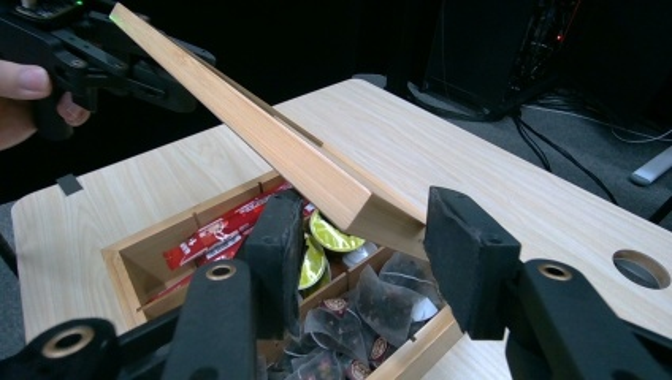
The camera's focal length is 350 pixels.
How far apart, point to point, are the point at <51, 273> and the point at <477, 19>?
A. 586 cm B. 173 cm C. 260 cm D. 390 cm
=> B. 173 cm
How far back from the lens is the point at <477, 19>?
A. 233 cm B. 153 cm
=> B. 153 cm
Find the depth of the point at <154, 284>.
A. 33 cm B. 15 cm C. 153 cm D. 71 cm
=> A. 33 cm
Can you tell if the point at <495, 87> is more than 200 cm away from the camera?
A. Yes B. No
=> B. No
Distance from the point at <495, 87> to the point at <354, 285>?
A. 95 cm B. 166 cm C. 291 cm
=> B. 166 cm
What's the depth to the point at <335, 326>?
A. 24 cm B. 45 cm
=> A. 24 cm
